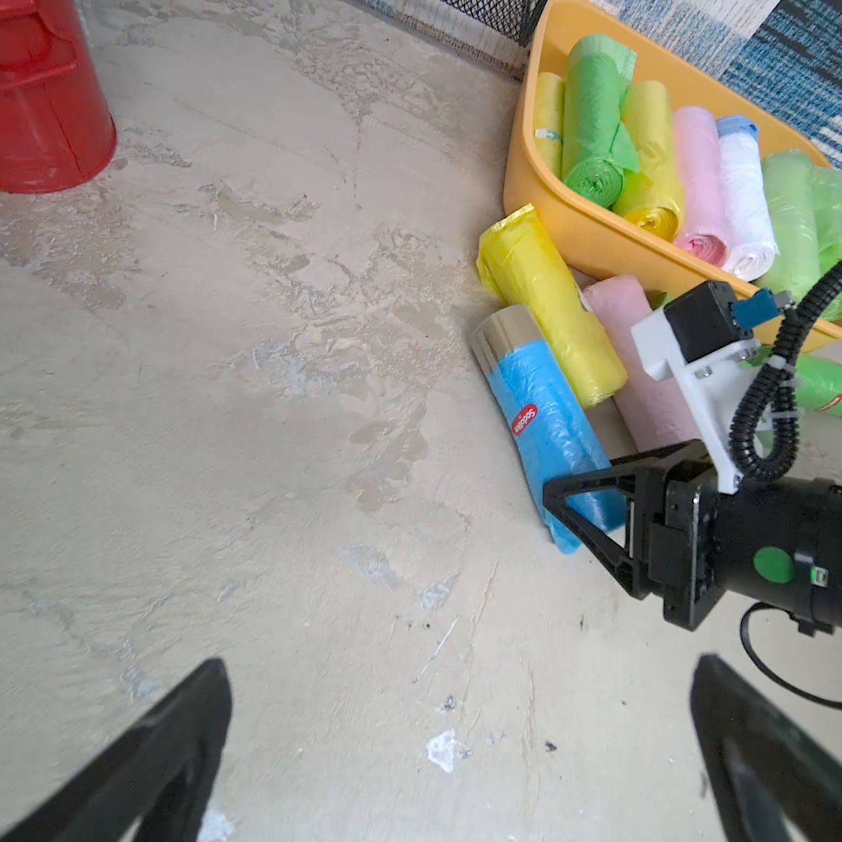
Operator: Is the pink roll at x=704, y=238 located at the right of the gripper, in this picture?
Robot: yes
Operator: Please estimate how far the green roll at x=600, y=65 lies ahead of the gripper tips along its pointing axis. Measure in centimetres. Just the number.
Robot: 38.2
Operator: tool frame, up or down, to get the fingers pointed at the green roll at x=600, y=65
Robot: up
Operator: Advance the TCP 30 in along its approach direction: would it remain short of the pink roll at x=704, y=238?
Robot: no
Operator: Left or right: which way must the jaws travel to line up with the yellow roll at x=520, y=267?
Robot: right
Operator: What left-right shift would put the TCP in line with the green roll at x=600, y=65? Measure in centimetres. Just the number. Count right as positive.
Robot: +10.8
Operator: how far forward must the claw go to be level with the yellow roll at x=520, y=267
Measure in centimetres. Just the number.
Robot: 27.0
